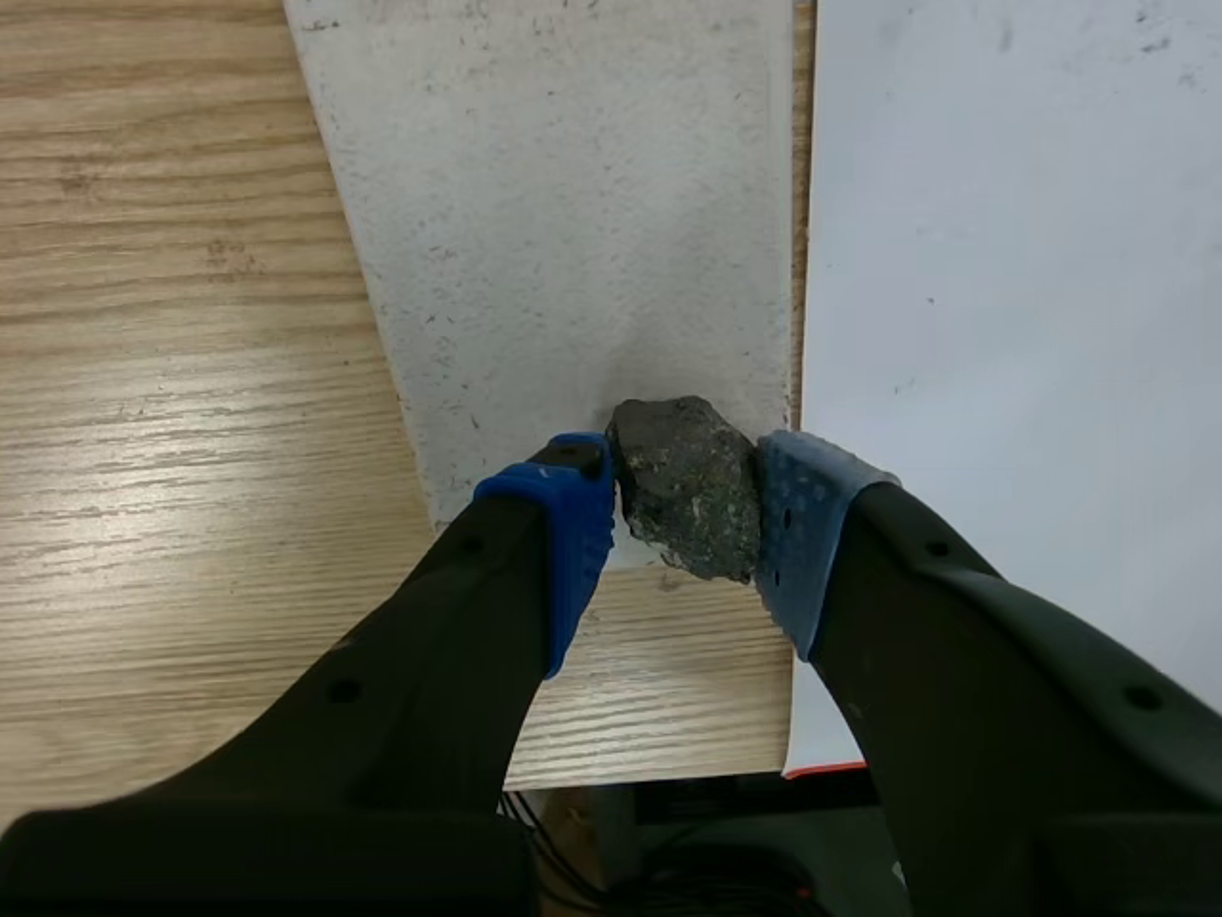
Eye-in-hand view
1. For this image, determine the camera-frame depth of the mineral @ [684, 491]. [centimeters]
12.0 cm.
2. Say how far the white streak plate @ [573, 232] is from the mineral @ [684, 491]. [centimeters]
4.4 cm.
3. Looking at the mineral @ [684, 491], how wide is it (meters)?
0.022 m.
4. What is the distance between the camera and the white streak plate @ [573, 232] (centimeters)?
9.9 cm.
